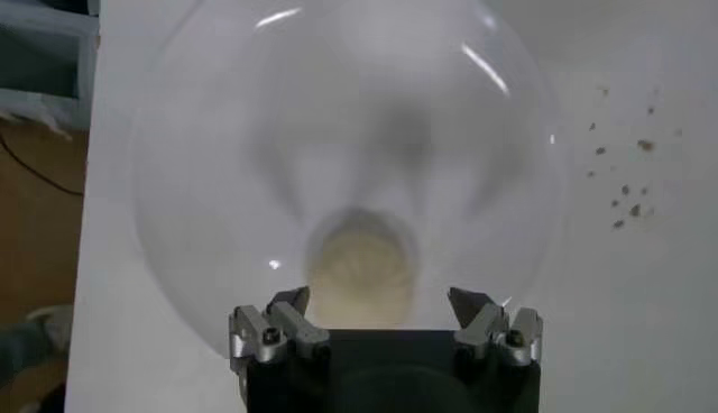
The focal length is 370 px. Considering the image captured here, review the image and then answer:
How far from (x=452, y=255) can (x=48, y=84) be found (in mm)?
904

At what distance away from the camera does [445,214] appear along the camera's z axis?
0.295 m

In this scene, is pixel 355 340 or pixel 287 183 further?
pixel 287 183

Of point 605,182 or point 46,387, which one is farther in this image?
point 46,387

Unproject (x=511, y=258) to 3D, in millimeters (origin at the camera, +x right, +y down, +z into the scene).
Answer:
(120, 41, 299)

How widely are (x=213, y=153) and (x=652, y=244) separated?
0.371m

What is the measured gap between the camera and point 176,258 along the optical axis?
0.880 ft

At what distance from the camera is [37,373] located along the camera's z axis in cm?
85.3

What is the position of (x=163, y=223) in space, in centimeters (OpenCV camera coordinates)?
(-14.5, 1.1, 26.6)

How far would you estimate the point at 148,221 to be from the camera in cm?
26.2

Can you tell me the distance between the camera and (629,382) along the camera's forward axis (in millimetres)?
319

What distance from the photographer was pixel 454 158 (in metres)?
0.293

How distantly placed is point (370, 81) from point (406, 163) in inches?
2.71

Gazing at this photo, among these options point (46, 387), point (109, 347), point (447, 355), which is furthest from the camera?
point (46, 387)

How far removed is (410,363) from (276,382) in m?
0.051

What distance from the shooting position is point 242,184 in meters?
0.281

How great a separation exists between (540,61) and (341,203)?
0.655 ft

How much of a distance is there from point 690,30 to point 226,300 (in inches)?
17.22

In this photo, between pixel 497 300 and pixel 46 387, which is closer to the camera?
pixel 497 300

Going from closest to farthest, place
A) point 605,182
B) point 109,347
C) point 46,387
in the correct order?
point 109,347 → point 605,182 → point 46,387

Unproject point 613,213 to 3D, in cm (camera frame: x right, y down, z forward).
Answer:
(21.3, 0.5, 31.0)

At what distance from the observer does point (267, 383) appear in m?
0.132

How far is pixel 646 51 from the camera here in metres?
0.304
